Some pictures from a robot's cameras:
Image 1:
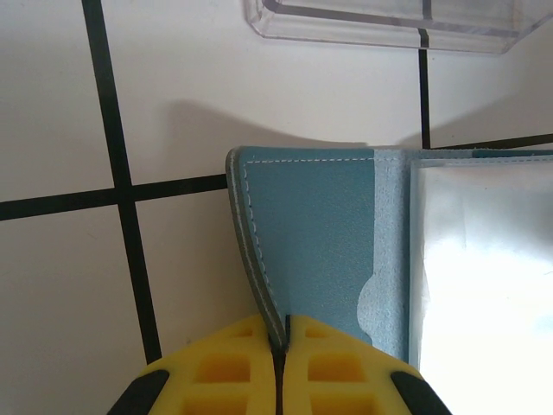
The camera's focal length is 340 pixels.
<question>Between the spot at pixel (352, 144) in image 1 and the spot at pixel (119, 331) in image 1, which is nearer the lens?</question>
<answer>the spot at pixel (119, 331) in image 1</answer>
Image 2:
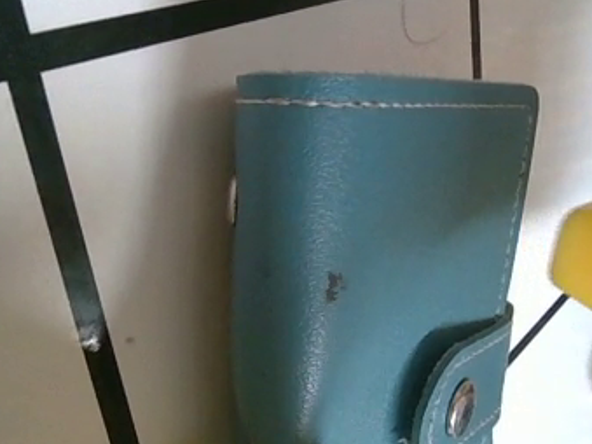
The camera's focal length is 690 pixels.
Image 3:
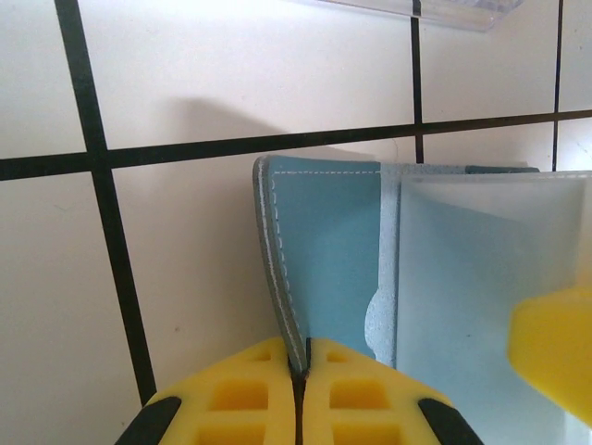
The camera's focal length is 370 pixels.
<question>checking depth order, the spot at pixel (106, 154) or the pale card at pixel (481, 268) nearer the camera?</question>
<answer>the spot at pixel (106, 154)</answer>
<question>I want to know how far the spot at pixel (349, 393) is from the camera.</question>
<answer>7.1cm</answer>
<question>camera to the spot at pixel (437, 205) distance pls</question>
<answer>11.5cm</answer>
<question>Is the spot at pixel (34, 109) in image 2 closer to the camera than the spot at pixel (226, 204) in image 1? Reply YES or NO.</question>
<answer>YES</answer>
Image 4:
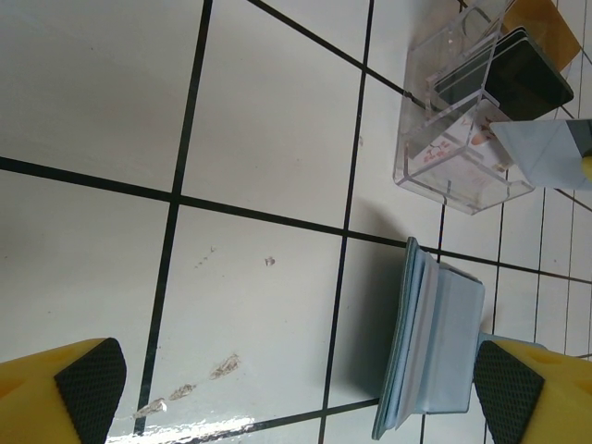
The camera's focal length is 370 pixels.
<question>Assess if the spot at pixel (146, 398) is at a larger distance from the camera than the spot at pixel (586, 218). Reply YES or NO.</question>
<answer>NO</answer>
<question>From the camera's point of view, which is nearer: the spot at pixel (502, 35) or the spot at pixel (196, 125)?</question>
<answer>the spot at pixel (196, 125)</answer>
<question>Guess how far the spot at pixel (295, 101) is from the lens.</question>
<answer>18.7cm</answer>
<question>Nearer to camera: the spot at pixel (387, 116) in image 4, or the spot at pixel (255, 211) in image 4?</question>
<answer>the spot at pixel (255, 211) in image 4</answer>
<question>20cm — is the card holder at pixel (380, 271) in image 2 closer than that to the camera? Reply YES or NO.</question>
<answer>YES</answer>
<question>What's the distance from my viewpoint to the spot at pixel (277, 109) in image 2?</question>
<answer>7.7cm</answer>
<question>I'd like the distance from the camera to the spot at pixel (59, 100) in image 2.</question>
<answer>7.4cm</answer>
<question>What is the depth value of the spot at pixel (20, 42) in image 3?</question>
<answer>6.7cm</answer>
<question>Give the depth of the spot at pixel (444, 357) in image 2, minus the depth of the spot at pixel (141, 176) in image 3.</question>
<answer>2.7cm</answer>
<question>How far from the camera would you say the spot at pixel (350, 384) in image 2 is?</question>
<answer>9.1cm</answer>
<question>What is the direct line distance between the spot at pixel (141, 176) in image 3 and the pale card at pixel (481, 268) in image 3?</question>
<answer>9.8cm</answer>
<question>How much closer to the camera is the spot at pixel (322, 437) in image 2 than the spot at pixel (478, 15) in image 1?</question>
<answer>3.1cm</answer>
